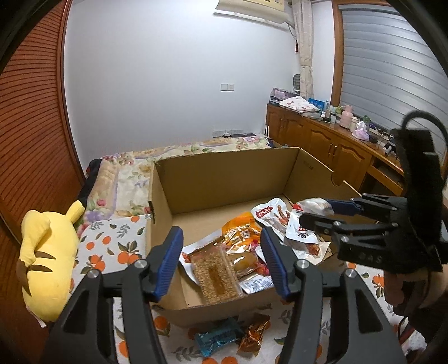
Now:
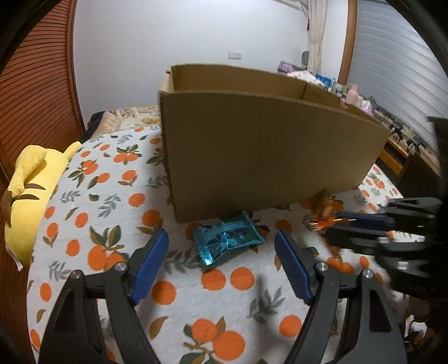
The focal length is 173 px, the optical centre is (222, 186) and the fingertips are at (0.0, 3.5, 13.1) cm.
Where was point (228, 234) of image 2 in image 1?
[218, 339]
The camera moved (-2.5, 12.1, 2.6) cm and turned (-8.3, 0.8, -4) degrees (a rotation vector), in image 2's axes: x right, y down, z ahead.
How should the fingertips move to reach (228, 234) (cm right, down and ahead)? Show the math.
In image 1: (218, 339)
Lens distortion: too large to triangulate
Depth by eye ≈ 14.7 cm
Right of the camera = (x - centre x) * depth / focal length = (228 - 222) * 14.7 / 173 = 0.5 cm
Down from the camera = (y - centre y) * depth / focal length = (234 - 186) * 14.7 / 173 = 4.1 cm
From the fingertips = (right, down, depth) - fingertips = (0.5, 4.1, 14.7) - (0.0, 3.5, 13.1) = (0.5, 0.6, 1.6) cm
Between the fingers? maybe
